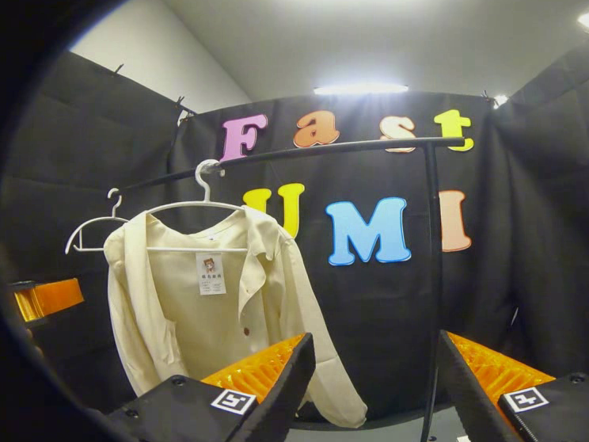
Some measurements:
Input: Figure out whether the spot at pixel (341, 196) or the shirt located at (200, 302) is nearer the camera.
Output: The shirt located at (200, 302)
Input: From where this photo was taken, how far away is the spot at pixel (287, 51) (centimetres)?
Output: 194.0 centimetres
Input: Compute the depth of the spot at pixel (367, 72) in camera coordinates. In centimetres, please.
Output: 209.0 centimetres
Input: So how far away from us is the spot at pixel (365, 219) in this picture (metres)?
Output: 1.005 metres
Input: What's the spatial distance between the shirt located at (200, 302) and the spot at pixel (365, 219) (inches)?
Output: 29.7 inches
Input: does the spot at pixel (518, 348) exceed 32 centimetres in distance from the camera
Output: Yes
